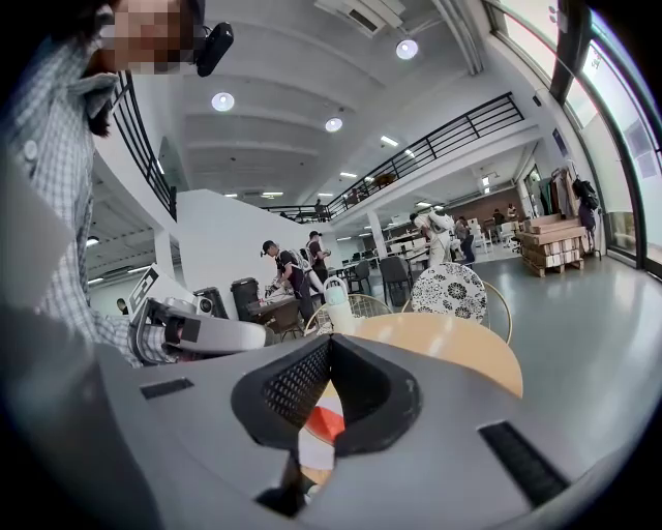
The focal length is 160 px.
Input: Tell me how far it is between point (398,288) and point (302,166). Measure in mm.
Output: Best guess: 5203 mm.
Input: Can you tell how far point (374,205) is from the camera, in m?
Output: Approximately 4.611 m.
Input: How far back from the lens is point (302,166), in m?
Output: The camera is 5.186 m from point (302,166).
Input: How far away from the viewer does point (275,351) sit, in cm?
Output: Point (275,351) sits about 7.8 cm away.
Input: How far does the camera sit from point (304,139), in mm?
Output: The camera is 4137 mm from point (304,139).
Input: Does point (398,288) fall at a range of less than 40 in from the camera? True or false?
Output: false
